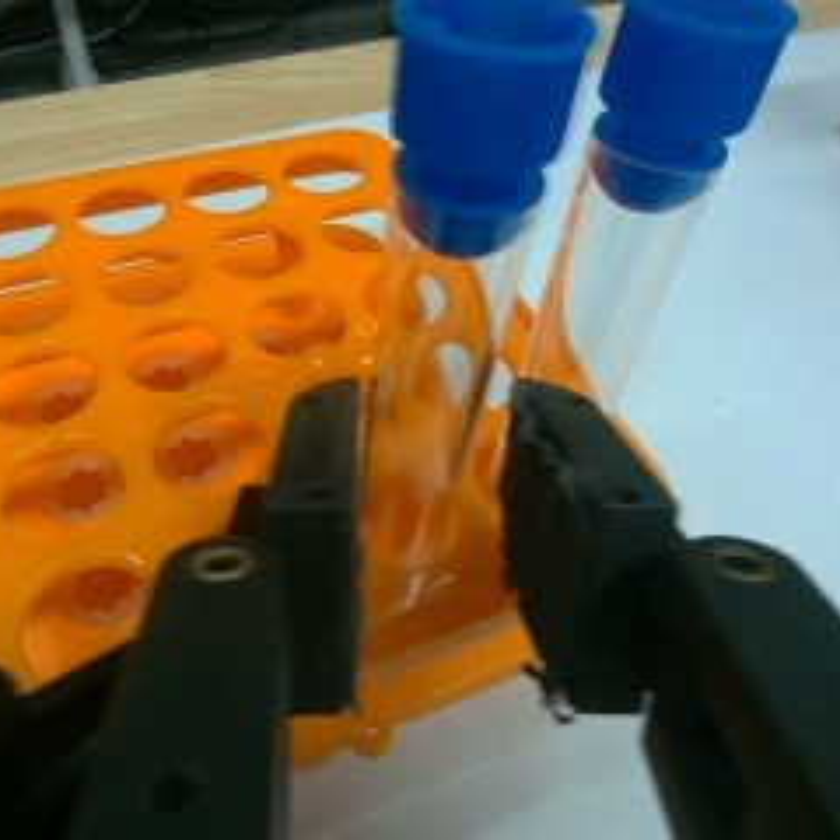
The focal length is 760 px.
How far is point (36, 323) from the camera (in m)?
0.139
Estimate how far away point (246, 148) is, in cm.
17.4
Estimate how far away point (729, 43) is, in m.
0.068
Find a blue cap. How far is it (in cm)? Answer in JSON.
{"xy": [491, 57], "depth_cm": 5.4}
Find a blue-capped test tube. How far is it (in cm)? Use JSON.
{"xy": [694, 47], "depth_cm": 6.8}
